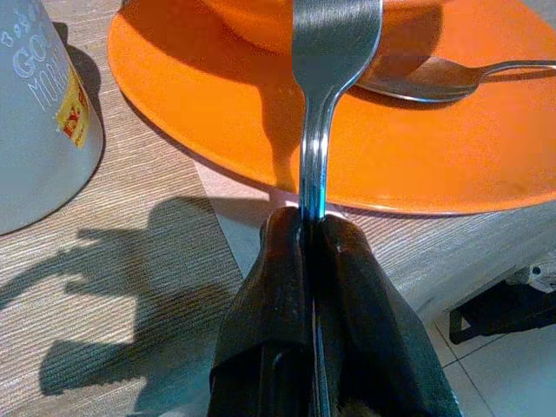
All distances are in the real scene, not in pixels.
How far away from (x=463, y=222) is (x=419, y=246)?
0.075 ft

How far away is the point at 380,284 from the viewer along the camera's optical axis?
69 mm

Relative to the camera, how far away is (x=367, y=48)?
0.11 metres

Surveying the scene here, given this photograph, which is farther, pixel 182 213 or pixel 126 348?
pixel 182 213

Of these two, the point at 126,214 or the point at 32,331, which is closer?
the point at 32,331

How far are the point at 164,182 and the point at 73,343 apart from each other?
6.6 centimetres

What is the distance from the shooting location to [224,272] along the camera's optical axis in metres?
0.13

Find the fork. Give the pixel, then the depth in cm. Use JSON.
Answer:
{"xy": [329, 52], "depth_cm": 10.8}

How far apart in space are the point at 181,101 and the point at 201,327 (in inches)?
3.79

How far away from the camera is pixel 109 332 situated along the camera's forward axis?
0.381 ft

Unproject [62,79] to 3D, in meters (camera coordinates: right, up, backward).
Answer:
(-0.071, 0.042, -0.116)

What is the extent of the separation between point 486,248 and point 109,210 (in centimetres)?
17.2

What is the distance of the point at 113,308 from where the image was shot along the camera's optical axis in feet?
0.39

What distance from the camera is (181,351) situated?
119mm

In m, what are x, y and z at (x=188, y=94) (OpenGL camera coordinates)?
(-0.041, 0.052, -0.160)

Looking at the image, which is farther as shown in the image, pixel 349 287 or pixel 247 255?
pixel 247 255

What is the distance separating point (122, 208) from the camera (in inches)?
5.49

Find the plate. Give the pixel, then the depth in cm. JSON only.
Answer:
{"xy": [452, 165], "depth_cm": 14.5}

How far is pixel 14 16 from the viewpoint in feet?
0.31
